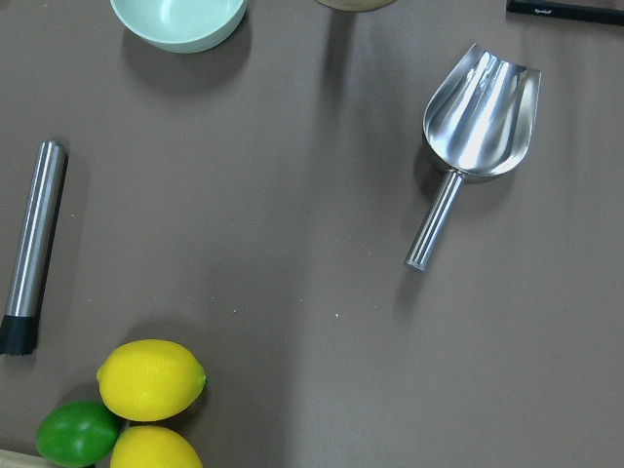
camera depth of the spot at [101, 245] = 443 millimeters
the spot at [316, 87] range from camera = 456 millimeters
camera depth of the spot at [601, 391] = 405 millimeters
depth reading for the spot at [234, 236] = 438 millimeters
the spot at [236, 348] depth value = 424 millimeters
